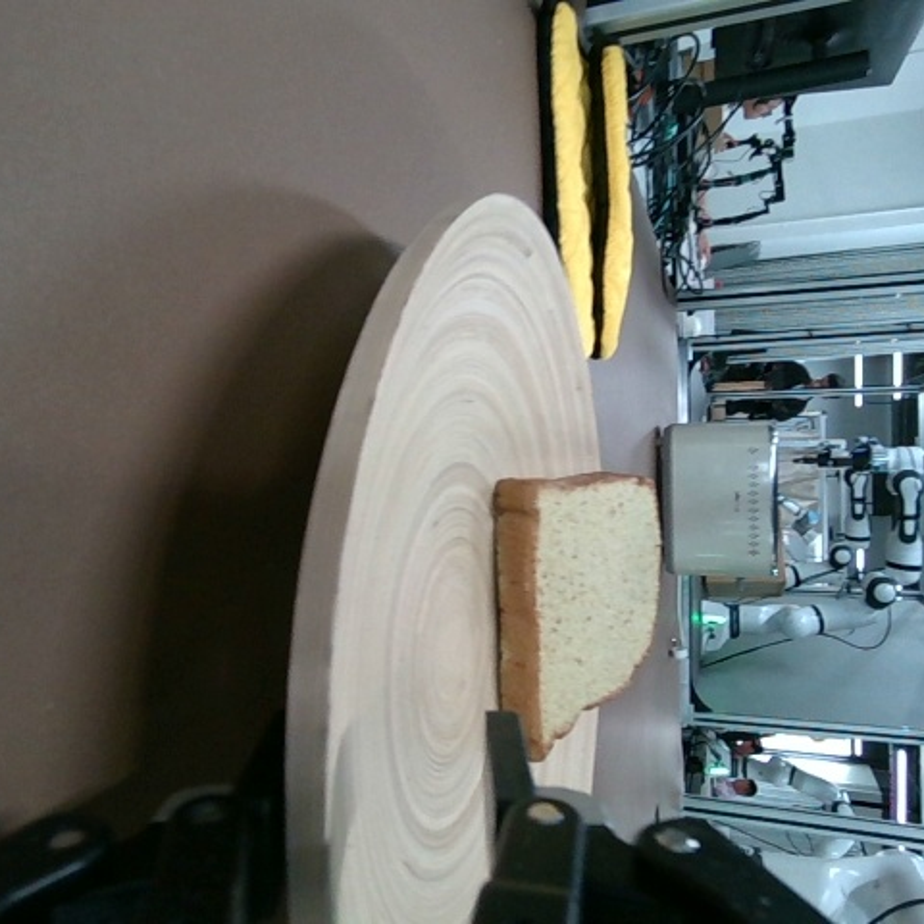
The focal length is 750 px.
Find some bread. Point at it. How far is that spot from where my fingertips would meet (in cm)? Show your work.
Where the fingertips would meet: at (398, 752), depth ≈ 16.4 cm
Bread: at (578, 539), depth ≈ 32.9 cm
Forward = object depth - fingertip depth = 32.9 - 16.4 = 16.5 cm
Right of the fingertips ≈ 6.9 cm
Down from the fingertips ≈ -3.2 cm
Total distance = sqrt(forward^2 + right^2 + down^2) = sqrt(16.5^2 + 6.9^2 + (-3.2)^2) = 18.2 cm
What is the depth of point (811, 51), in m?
1.233
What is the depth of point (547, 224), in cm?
46.9
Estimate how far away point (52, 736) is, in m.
0.124
